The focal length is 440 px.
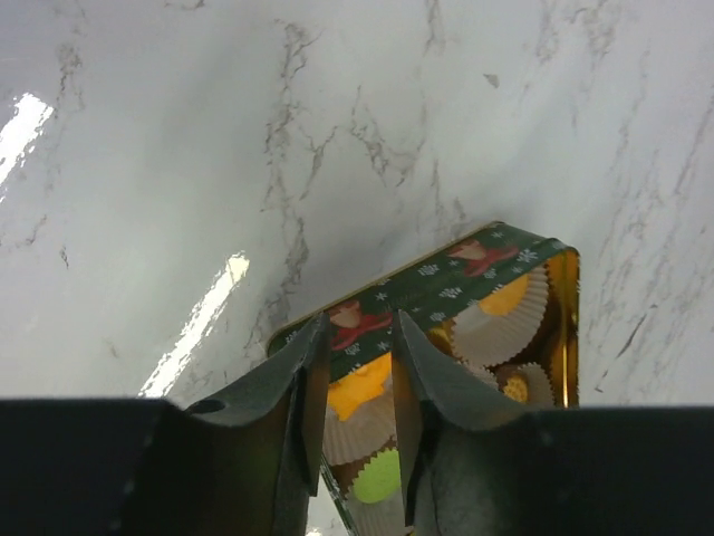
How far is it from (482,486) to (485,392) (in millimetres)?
34

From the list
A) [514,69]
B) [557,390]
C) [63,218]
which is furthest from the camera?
[557,390]

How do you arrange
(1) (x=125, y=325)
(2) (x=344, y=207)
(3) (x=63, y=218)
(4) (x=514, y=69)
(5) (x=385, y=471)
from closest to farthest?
1. (3) (x=63, y=218)
2. (1) (x=125, y=325)
3. (2) (x=344, y=207)
4. (4) (x=514, y=69)
5. (5) (x=385, y=471)

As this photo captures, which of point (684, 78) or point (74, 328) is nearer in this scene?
point (74, 328)

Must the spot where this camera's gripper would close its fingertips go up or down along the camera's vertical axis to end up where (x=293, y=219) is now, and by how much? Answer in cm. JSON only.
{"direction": "up", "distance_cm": 4.3}

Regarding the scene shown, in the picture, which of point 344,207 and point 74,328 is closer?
point 74,328

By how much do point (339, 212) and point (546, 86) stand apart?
150 mm

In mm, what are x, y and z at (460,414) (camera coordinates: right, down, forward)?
(15, 22, 67)

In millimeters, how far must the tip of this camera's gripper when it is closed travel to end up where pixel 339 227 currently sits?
86

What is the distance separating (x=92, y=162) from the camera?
16.6 centimetres

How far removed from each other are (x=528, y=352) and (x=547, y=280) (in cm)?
5.4

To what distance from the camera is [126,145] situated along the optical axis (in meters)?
0.170

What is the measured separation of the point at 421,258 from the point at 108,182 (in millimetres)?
162

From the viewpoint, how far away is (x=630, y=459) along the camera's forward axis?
0.031m

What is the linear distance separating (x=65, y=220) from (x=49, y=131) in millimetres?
33

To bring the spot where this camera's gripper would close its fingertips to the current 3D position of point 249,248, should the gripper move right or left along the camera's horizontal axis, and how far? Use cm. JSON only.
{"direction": "left", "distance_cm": 5.2}

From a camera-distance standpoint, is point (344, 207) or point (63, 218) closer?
point (63, 218)

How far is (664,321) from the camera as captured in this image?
42.7 cm

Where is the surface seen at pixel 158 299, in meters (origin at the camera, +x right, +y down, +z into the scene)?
(-0.092, 0.014, 0.195)

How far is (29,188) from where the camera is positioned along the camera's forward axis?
0.160m

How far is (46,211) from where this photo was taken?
0.165 meters

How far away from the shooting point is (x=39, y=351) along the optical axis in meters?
0.179

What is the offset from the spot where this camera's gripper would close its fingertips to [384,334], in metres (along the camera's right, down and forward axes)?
(0.011, 0.012, 0.054)

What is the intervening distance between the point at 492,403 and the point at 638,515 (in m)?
0.046

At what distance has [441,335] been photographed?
9.94 inches

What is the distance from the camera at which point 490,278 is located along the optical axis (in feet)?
0.724

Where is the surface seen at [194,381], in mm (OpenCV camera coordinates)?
(-84, 55, 216)
